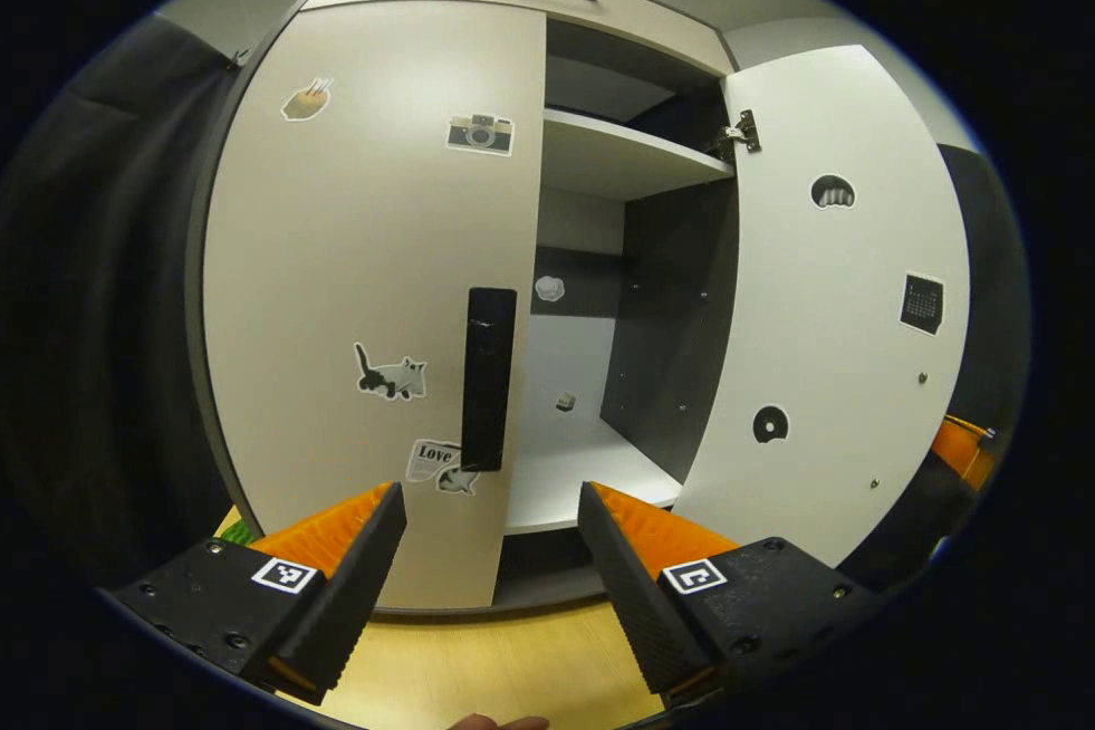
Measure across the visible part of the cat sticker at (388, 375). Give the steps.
True span ~ 5.0 cm
Edge pixels: (359, 367), (425, 385)
Span in pixels = sqrt((425 - 359)**2 + (385 - 367)**2) = 68 px
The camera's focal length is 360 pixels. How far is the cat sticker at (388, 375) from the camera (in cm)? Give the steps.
Depth = focal length * true span / span in pixels = 360 * 5.0 / 68 = 26.5 cm
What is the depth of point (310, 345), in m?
0.231
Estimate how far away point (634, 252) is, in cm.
50.0
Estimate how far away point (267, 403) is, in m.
0.232
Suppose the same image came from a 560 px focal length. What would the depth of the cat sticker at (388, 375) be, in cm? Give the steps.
Depth = focal length * true span / span in pixels = 560 * 5.0 / 68 = 41.2 cm
